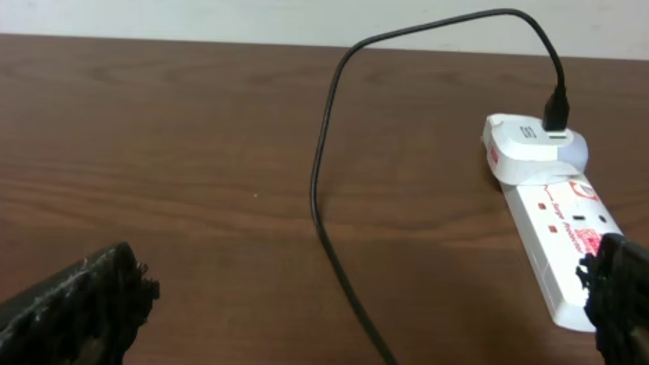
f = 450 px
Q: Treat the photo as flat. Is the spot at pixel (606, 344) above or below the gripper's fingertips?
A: below
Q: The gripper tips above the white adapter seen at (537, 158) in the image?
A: no
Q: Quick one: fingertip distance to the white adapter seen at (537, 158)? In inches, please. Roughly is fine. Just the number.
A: 10
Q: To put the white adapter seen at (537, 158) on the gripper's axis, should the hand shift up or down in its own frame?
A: down
